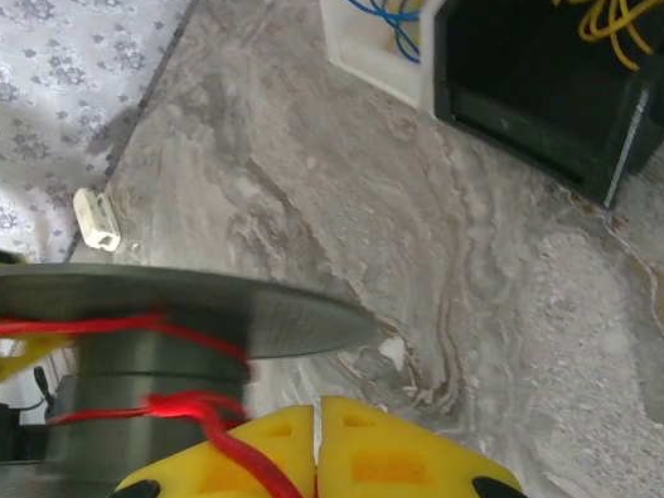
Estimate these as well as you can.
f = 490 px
Q: Of pixel <247, 149> and pixel <624, 407>, is the latter farther from the camera?
A) Yes
B) No
A: B
Q: how far away is pixel <628, 267> from the camera in this shot
A) 16.5 centimeters
B) 25.2 centimeters
A: B
Q: distance from pixel <628, 267> to pixel <362, 233>?
A) 10.5 centimeters
B) 17.2 centimeters
C) 6.4 centimeters
D) 28.1 centimeters
A: B
